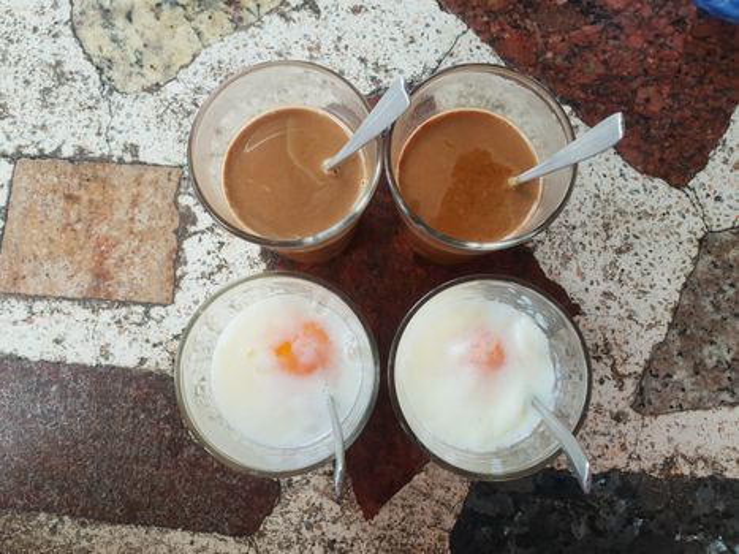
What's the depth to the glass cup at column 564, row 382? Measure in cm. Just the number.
45.8
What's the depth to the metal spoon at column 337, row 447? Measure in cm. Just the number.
43.3
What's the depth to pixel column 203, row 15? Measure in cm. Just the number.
51.2
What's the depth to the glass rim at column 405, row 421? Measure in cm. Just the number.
44.7
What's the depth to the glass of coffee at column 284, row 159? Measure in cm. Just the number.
46.7
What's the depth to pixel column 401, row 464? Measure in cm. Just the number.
49.0
